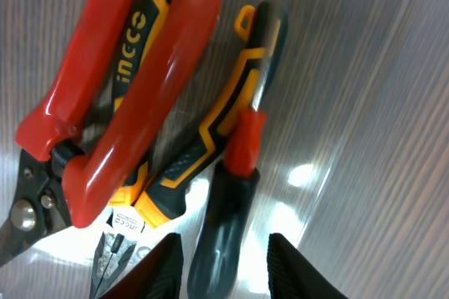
**Sliding the red handle located at x=96, y=171 straight sideways in the image until it meets the screwdriver located at x=237, y=174, which direction would it travel: right or left?**
Right

**The arm nudges the screwdriver located at x=237, y=174 directly toward the red handle located at x=96, y=171. In which image direction does the screwdriver located at x=237, y=174 move, right or left?**
Left

